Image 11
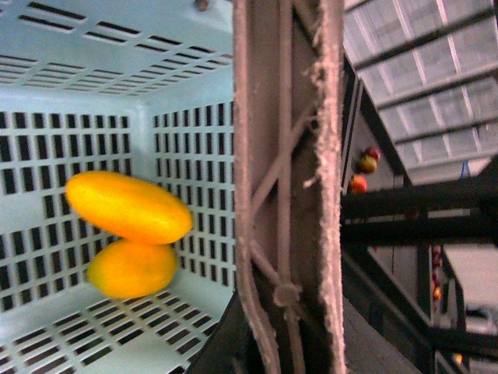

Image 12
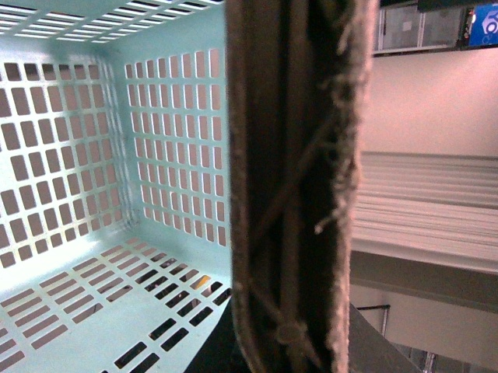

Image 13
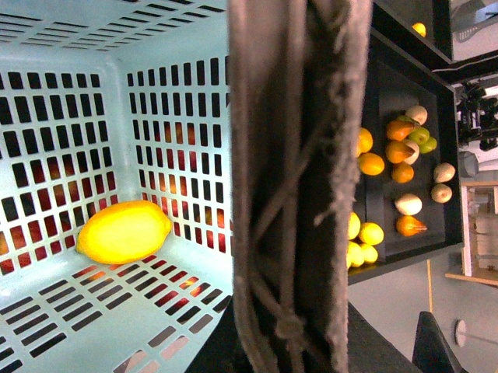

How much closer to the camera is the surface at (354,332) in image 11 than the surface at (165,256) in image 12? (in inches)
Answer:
10.6 inches
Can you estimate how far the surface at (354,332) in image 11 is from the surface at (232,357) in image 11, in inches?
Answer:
1.1 inches
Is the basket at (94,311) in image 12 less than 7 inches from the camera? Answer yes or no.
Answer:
no
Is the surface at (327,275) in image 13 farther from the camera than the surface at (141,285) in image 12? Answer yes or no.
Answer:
no
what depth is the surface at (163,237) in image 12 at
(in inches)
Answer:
13.8 inches
